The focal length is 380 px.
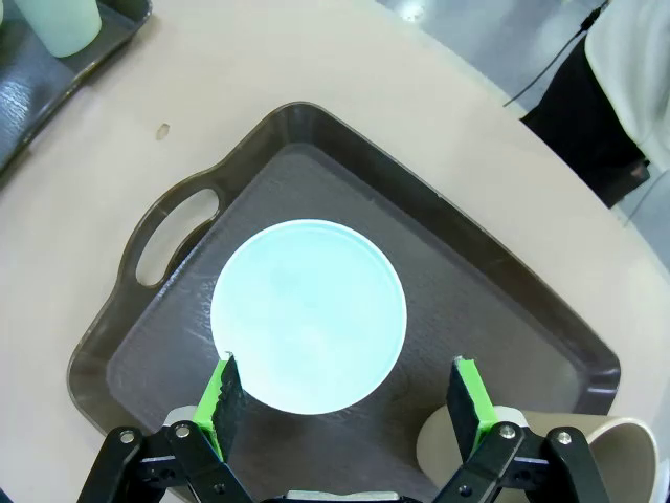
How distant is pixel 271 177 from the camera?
27.8 centimetres

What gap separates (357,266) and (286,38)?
0.776ft

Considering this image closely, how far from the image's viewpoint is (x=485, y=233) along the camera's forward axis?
274mm

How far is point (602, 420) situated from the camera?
0.407 feet

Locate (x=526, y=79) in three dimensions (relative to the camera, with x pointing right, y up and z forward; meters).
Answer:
(0.807, 0.785, 1.385)

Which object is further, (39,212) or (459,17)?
(459,17)

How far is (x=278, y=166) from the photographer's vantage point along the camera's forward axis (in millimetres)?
280

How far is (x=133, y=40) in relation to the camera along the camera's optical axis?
28.9 cm

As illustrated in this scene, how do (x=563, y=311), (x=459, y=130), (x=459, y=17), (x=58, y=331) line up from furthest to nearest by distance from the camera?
(x=459, y=17) → (x=459, y=130) → (x=563, y=311) → (x=58, y=331)

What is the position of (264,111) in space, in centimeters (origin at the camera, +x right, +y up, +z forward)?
(-6.2, 12.2, 29.3)

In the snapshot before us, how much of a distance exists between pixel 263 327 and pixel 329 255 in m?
0.057

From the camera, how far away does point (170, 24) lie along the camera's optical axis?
0.976ft

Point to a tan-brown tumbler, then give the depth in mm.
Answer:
[628, 452], 135 mm

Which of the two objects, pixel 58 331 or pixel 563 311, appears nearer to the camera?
pixel 58 331

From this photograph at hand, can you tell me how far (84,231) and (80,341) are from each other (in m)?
0.090

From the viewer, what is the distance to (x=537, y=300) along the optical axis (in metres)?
0.283

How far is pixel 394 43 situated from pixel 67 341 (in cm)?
39.0

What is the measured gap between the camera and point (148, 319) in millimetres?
242
